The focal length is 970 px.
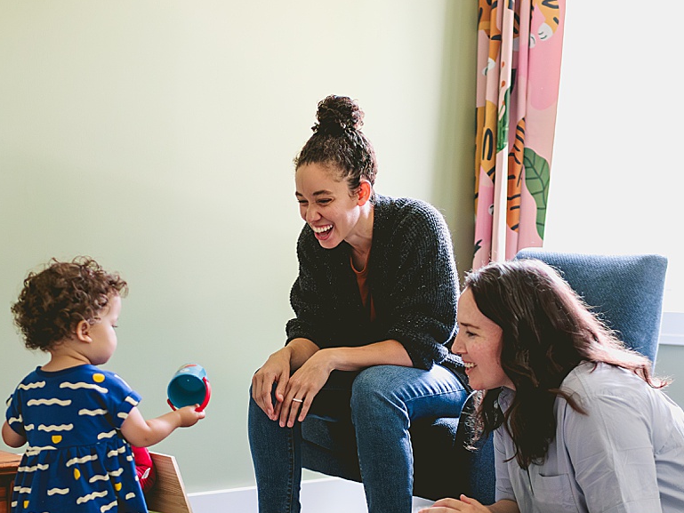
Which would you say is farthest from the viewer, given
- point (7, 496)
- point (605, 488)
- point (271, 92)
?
point (271, 92)

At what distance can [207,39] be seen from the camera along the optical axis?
8.23 ft

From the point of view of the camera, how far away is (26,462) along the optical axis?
1441mm

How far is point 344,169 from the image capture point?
194cm

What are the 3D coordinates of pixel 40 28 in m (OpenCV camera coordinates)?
(-0.69, -0.52, 2.25)

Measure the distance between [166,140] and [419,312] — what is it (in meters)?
0.86

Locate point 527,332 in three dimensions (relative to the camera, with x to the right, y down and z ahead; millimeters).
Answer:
(274, 112, 1437)

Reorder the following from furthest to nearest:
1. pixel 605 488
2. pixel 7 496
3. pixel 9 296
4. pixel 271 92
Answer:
pixel 271 92
pixel 9 296
pixel 7 496
pixel 605 488

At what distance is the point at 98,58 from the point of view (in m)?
2.33

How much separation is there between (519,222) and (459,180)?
269 mm

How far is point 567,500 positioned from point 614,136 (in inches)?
66.1

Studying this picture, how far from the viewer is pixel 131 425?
4.77ft

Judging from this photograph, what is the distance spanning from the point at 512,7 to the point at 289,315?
115 cm

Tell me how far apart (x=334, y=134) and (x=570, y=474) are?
2.80 ft

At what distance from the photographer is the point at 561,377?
143 centimetres

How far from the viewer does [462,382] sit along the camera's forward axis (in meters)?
2.03

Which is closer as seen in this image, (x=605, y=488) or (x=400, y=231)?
(x=605, y=488)

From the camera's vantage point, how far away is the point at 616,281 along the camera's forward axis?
2059 millimetres

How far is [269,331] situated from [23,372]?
684 millimetres

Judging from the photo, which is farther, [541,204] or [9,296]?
[541,204]

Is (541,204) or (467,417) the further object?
(541,204)

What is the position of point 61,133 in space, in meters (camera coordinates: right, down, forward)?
(-0.65, -0.29, 2.27)

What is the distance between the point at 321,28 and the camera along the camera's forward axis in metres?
2.73
